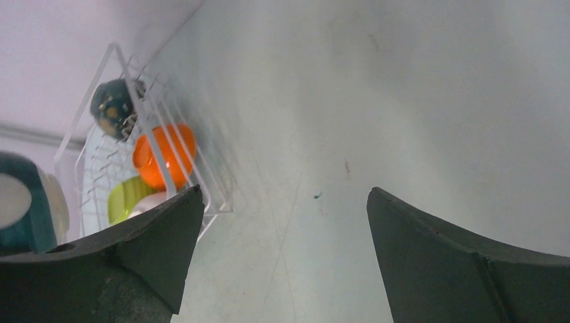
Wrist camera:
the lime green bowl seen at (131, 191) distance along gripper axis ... 18 centimetres
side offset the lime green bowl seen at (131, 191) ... left 25 centimetres
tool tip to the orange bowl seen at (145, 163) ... 34 centimetres
